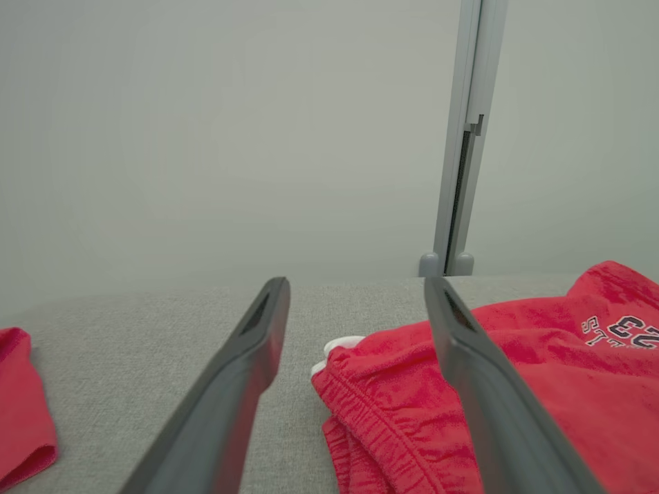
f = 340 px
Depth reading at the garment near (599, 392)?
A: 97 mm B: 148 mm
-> B
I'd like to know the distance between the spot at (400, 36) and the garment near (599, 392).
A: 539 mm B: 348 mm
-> A
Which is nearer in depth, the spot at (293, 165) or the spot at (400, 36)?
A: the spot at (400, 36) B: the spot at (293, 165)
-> A
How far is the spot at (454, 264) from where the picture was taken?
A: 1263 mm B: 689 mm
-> B
